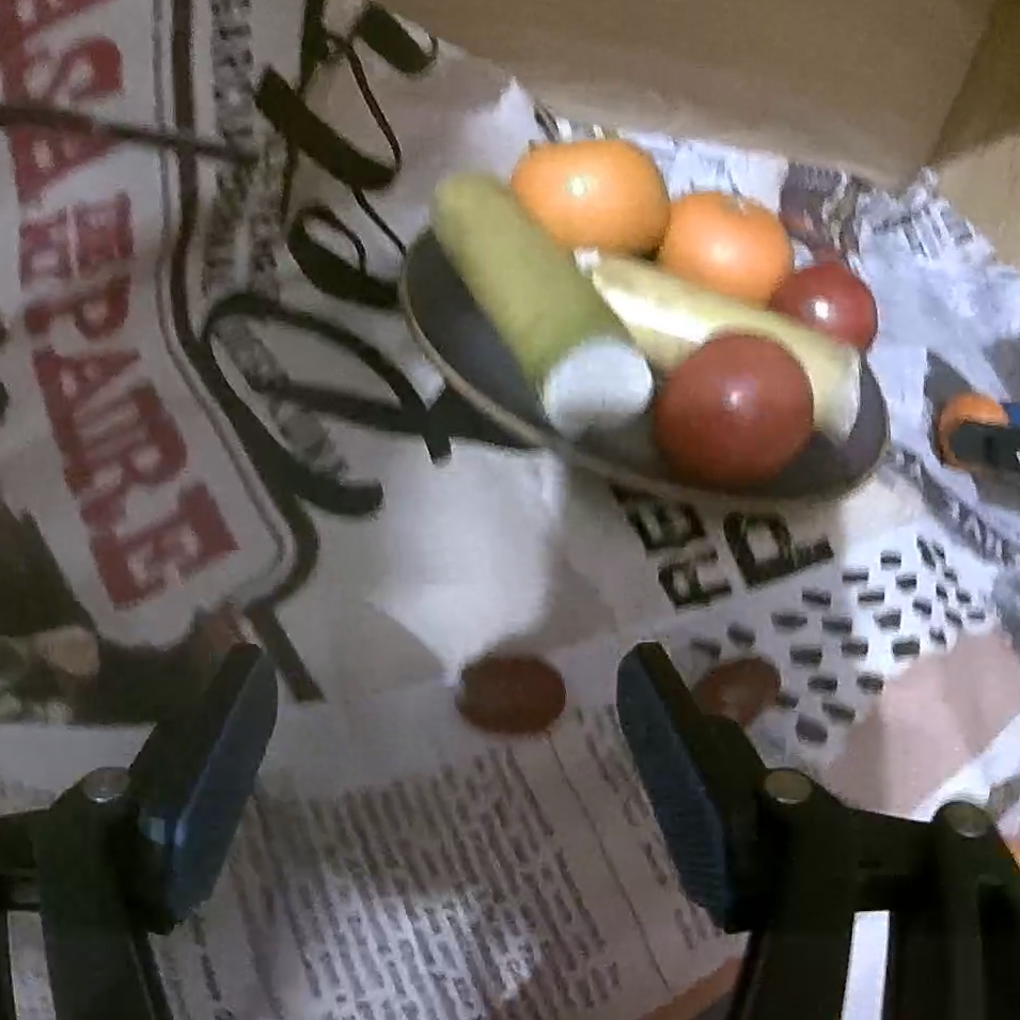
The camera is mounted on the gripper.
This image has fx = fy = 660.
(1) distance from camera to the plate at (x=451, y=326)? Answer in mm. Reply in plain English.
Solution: The distance from the camera to the plate at (x=451, y=326) is 214 mm.
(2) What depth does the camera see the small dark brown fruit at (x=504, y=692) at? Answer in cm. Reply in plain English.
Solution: The small dark brown fruit at (x=504, y=692) appears at a camera distance of 15.4 cm.
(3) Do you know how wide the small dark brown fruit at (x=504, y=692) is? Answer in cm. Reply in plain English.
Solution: For the small dark brown fruit at (x=504, y=692), the width is 2.7 cm.
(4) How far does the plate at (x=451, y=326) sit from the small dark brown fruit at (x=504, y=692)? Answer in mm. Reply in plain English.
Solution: Going straight from the small dark brown fruit at (x=504, y=692) to the plate at (x=451, y=326) covers 120 mm.
